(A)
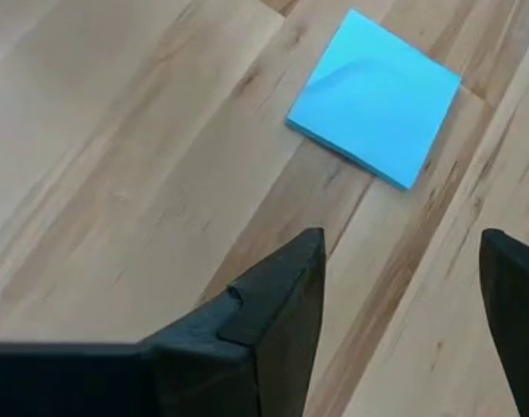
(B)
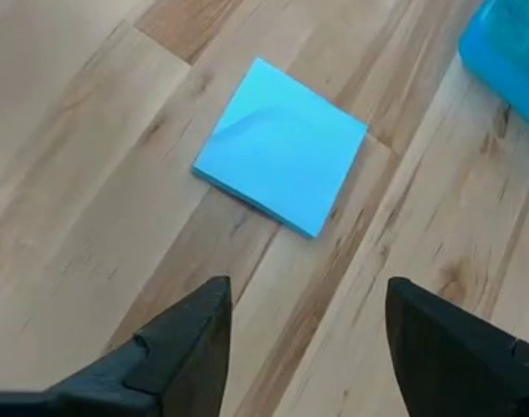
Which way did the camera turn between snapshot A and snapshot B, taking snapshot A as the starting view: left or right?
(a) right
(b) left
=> (a)
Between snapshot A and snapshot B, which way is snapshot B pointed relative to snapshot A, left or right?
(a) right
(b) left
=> (a)
